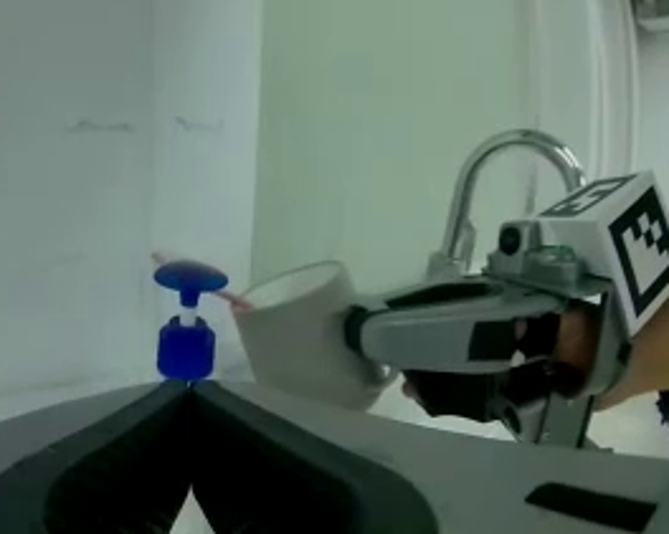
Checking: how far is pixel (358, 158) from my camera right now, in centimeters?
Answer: 52.2 cm
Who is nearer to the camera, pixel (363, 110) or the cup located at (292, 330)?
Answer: the cup located at (292, 330)
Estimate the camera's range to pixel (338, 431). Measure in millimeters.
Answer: 89 mm
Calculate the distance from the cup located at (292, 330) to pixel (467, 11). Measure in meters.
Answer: 0.833 m
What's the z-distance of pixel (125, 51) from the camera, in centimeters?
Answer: 20.7 cm
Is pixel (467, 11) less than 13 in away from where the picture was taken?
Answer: no
